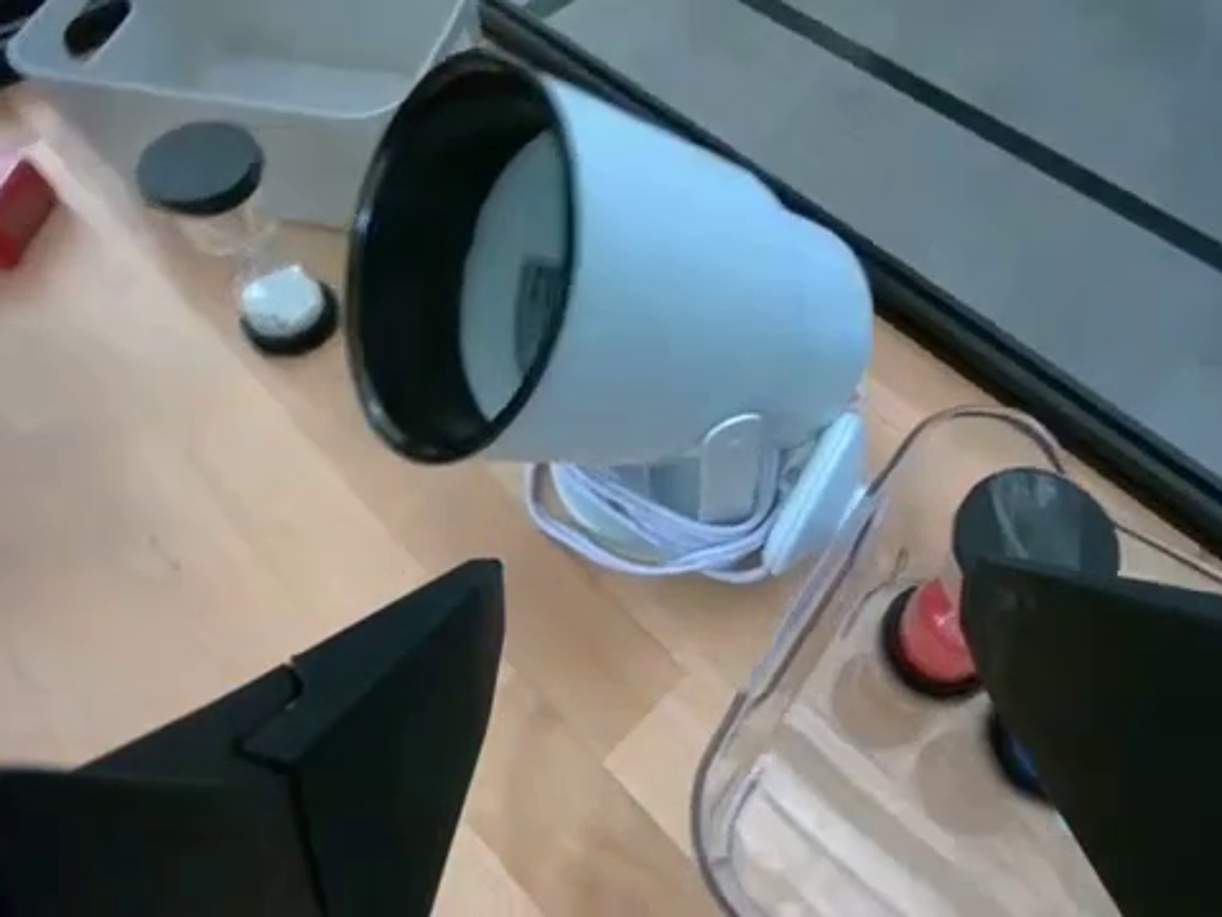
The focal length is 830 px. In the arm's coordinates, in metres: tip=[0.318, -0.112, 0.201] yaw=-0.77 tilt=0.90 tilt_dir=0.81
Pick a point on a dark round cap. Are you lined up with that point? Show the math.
Dark round cap: pixel (202, 156)
Spot straight below the gripper: (703, 825)
Error right in the image ~ -0.194 m
Error up in the image ~ 0.227 m
Image right, in the arm's axes = (cos(yaw), sin(yaw)) = (cos(-0.77), sin(-0.77)) = (0.718, -0.696)
Image up, in the arm's axes = (-sin(yaw), cos(yaw)) = (0.696, 0.718)
Move = error right * image right + error up * image up = -0.194 * (0.718, -0.696) + 0.227 * (0.696, 0.718) = (0.019, 0.298) m
Target = tip + move = (0.318, -0.112) + (0.019, 0.298) = (0.337, 0.186) m
Length of the move = sqrt(0.019**2 + 0.298**2) = 0.299 m
Lined up (within 0.02 m)? 0.299 >= 0.02, so no
